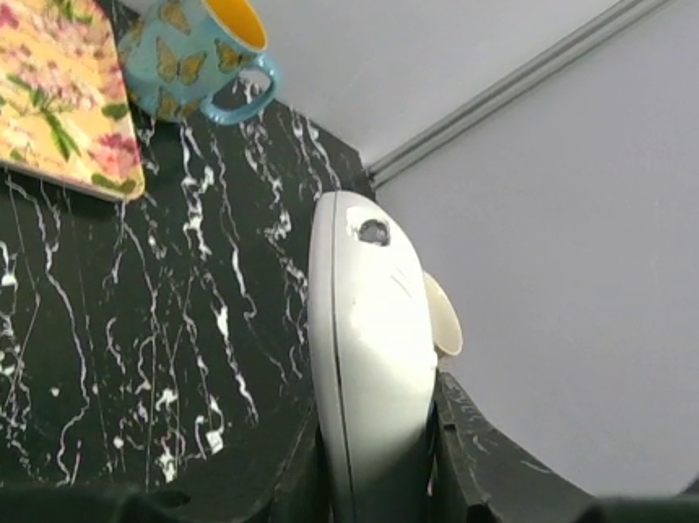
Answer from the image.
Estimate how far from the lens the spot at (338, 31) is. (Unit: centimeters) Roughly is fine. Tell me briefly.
Around 77 centimetres.
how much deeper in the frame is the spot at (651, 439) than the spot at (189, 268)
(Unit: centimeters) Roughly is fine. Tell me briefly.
Estimated 20 centimetres.
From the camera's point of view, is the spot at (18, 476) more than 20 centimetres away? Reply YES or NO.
YES
